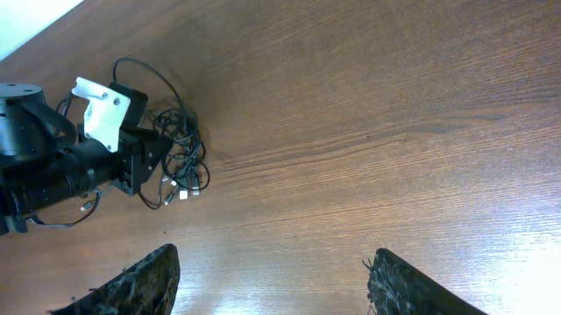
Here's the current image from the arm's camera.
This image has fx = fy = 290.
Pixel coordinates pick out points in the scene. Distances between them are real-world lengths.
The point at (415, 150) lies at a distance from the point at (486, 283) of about 16.8 cm.
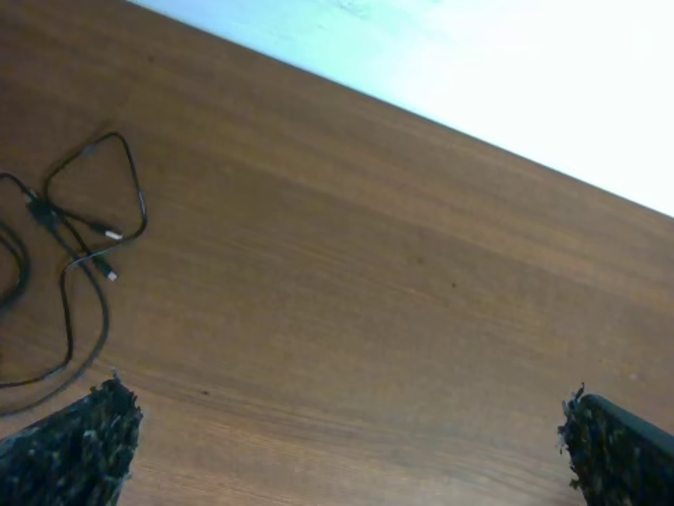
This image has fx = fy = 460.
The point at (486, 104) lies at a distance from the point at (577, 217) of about 21.1 cm.
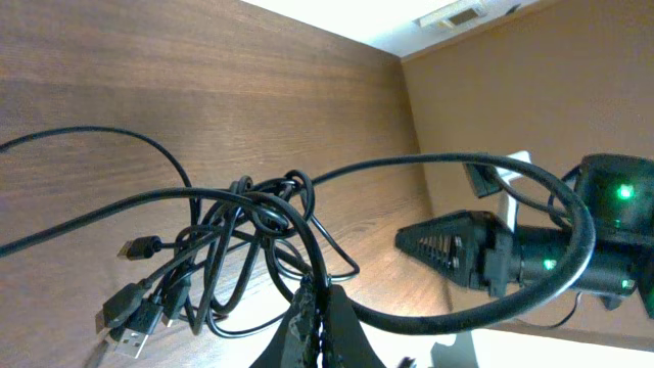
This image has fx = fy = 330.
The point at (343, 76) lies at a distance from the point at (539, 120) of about 52.2 cm.
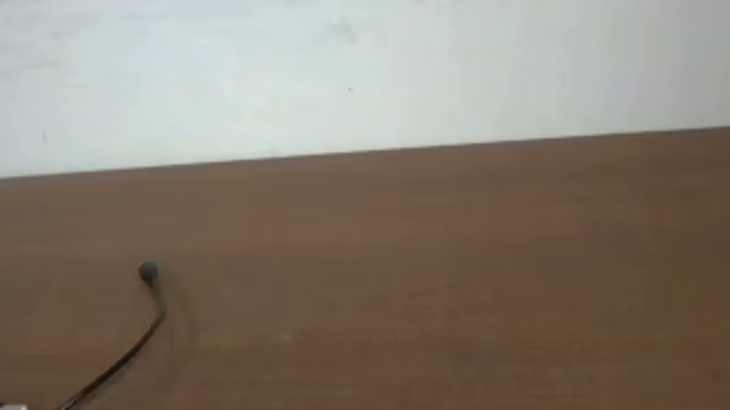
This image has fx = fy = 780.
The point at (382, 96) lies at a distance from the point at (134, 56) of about 19.9 cm.
